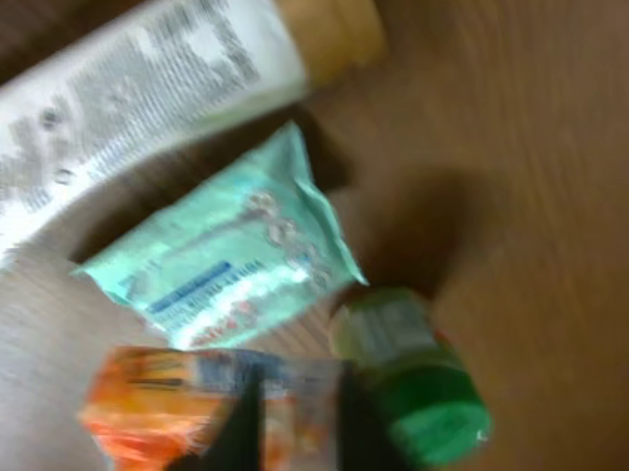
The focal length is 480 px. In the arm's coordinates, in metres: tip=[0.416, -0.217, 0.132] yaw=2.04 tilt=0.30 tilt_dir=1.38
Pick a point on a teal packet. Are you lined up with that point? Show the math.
Teal packet: at (234, 259)
Spot straight below the gripper: (228, 103)
Gap right in the image ≈ -0.007 m
Gap up in the image ≈ -0.055 m
Image right, in the arm's axes = (cos(yaw), sin(yaw)) = (cos(2.04), sin(2.04)) = (-0.452, 0.892)
Image up, in the arm's axes = (-sin(yaw), cos(yaw)) = (-0.892, -0.452)
Move = gap right · image right + gap up · image up = -0.007 · (-0.452, 0.892) + (-0.055) · (-0.892, -0.452) = (0.052, 0.019) m
New position = tip + move = (0.416, -0.217) + (0.052, 0.019) = (0.468, -0.198) m
Distance to move = √(0.052² + 0.019²) = 0.055 m
Lined up (within 0.02 m)? 0.055 ≥ 0.02, so no
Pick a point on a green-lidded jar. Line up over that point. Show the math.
Green-lidded jar: at (385, 336)
Spot straight below the gripper: (228, 103)
Gap right in the image ≈ 0.070 m
Gap up in the image ≈ -0.123 m
Image right, in the arm's axes = (cos(yaw), sin(yaw)) = (cos(2.04), sin(2.04)) = (-0.452, 0.892)
Image up, in the arm's axes = (-sin(yaw), cos(yaw)) = (-0.892, -0.452)
Move = gap right · image right + gap up · image up = 0.070 · (-0.452, 0.892) + (-0.123) · (-0.892, -0.452) = (0.078, 0.118) m
New position = tip + move = (0.416, -0.217) + (0.078, 0.118) = (0.494, -0.099) m
Distance to move = √(0.078² + 0.118²) = 0.141 m
Lined up to begin with (within 0.02 m)? 0.141 ≥ 0.02, so no
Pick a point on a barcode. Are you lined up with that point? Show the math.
Barcode: at (204, 5)
Spot straight below the gripper: (228, 103)
Gap right in the image ≈ -0.008 m
Gap up in the image ≈ 0.049 m
Image right, in the arm's axes = (cos(yaw), sin(yaw)) = (cos(2.04), sin(2.04)) = (-0.452, 0.892)
Image up, in the arm's axes = (-sin(yaw), cos(yaw)) = (-0.892, -0.452)
Move = gap right · image right + gap up · image up = -0.008 · (-0.452, 0.892) + 0.049 · (-0.892, -0.452) = (-0.040, -0.029) m
New position = tip + move = (0.416, -0.217) + (-0.040, -0.029) = (0.376, -0.246) m
Distance to move = √((-0.040)² + (-0.029)²) = 0.049 m
Lined up (within 0.02 m)? 0.049 ≥ 0.02, so no
